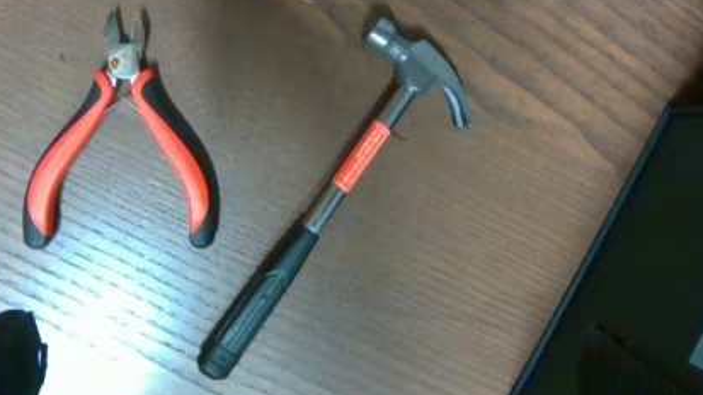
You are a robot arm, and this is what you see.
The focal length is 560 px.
Which way is the hammer @ (422, 67) from the fingertips, left or right, and how far?
Answer:
Roughly 2.1 inches to the right for the hammer @ (422, 67).
How far forward, along the gripper's axis, is the hammer @ (422, 67) from the tips of the jaws?
Answer:
About 7.0 inches, forward only.
